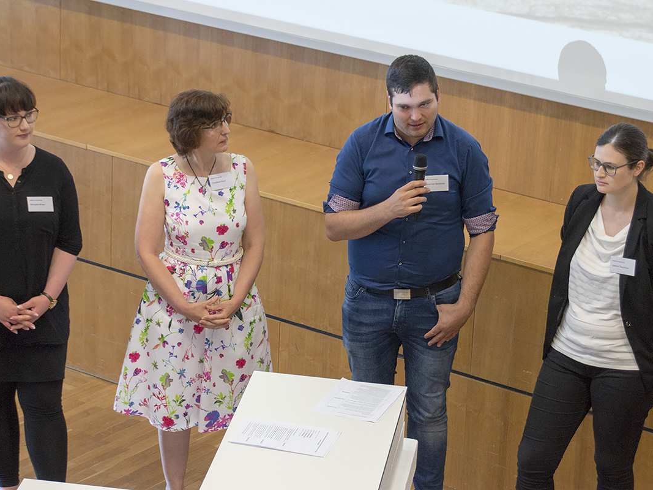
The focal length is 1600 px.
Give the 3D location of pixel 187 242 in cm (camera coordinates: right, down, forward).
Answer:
(-49, -1, 563)

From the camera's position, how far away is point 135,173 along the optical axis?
7.74m

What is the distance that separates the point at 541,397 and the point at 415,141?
0.95 meters

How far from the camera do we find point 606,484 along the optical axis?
17.6ft

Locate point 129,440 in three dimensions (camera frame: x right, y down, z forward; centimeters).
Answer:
(-90, 90, 732)

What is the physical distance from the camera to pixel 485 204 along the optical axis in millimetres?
5338

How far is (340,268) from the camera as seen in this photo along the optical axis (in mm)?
7045

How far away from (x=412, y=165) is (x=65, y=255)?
125 cm

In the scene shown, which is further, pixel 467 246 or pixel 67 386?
pixel 67 386

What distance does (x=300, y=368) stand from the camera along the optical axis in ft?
24.7

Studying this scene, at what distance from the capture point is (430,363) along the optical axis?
550 cm

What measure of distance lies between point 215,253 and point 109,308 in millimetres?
2685

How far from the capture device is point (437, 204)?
5268 mm

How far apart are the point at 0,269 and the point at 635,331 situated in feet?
6.85

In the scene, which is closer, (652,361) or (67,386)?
(652,361)

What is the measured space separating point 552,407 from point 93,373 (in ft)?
12.4

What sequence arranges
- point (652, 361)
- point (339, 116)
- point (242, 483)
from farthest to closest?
point (339, 116) → point (652, 361) → point (242, 483)

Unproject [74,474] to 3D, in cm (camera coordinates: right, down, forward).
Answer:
(-106, 97, 676)

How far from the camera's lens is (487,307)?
255 inches

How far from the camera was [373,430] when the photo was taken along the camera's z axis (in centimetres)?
396

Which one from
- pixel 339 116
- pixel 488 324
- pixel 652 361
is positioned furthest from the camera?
pixel 339 116

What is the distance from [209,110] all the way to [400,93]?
0.69m

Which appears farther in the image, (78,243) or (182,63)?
(182,63)
